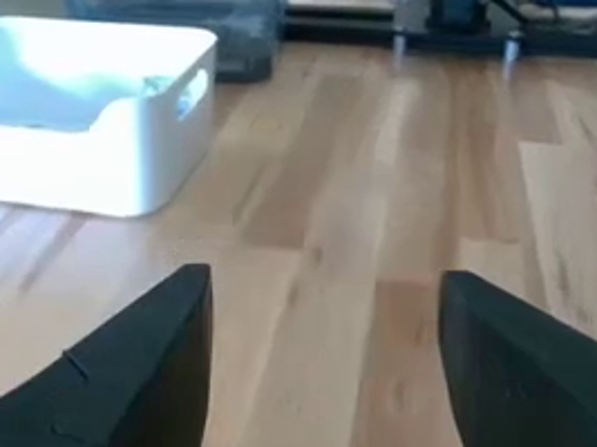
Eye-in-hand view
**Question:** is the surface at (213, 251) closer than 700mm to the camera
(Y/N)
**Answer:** Y

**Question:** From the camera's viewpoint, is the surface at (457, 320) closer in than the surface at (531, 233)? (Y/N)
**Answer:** Y

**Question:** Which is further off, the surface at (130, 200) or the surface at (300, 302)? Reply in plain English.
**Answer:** The surface at (130, 200), I'd say.

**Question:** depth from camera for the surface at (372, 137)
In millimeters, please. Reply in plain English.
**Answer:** Close to 543mm.

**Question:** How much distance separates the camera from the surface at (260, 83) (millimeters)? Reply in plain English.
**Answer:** 642mm from the camera.

